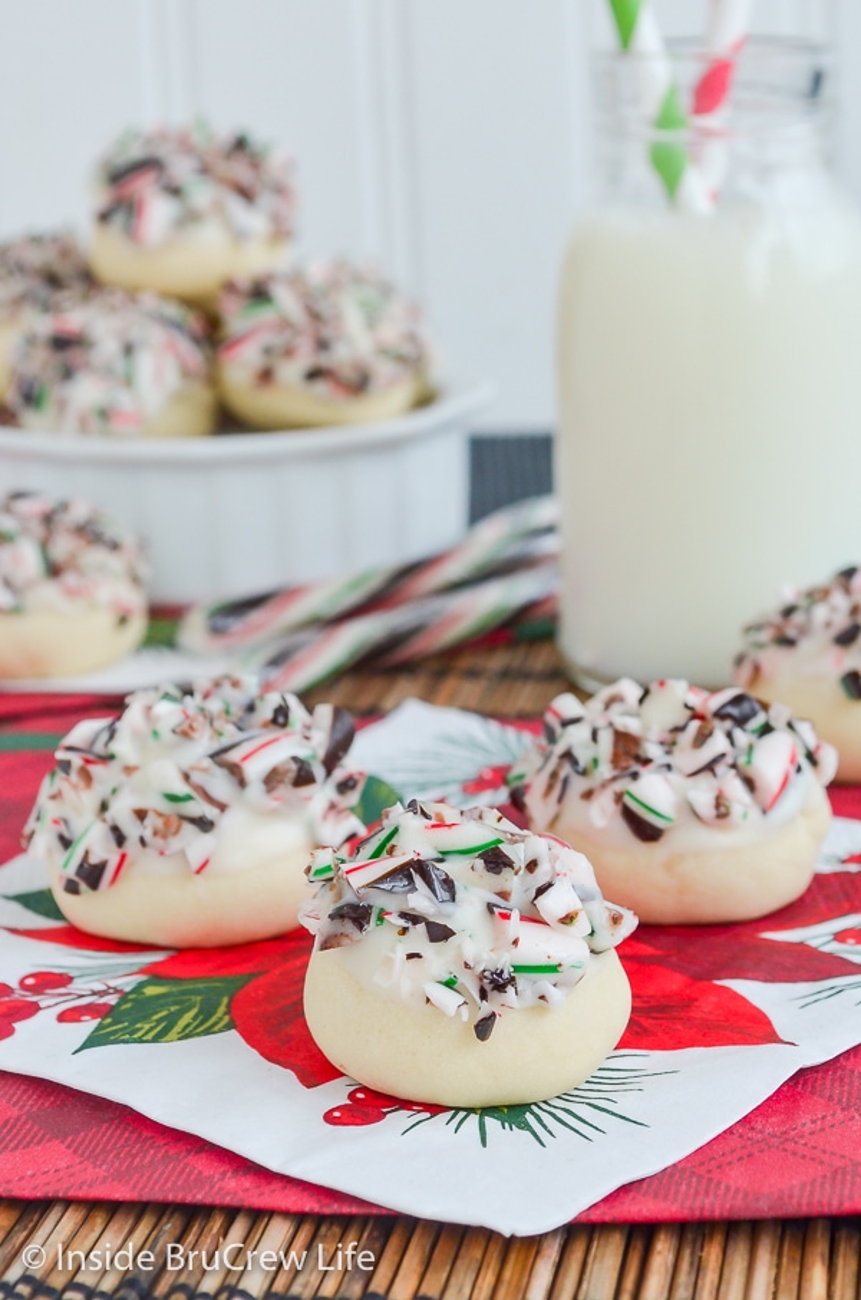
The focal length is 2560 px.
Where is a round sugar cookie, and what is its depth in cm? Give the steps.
Position in the image: (194, 812)
Opposite edges: (50, 867), (346, 752)
Span in pixels = √((346 - 50)² + (867 - 752)²) = 318 px
Real span ≈ 4.9 cm
Distance from the camera = focal length × real span / span in pixels = 2560 × 4.9 / 318 = 39.4 cm
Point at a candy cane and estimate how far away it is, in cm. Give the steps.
Position in the image: (378, 583)
Opposite edges: (180, 643), (553, 528)
Span in pixels = √((553 - 180)² + (643 - 528)²) = 390 px
Real span ≈ 8.3 cm
Distance from the camera = focal length × real span / span in pixels = 2560 × 8.3 / 390 = 54.5 cm
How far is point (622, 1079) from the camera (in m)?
0.35
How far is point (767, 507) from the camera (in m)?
0.48
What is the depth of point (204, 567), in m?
0.56
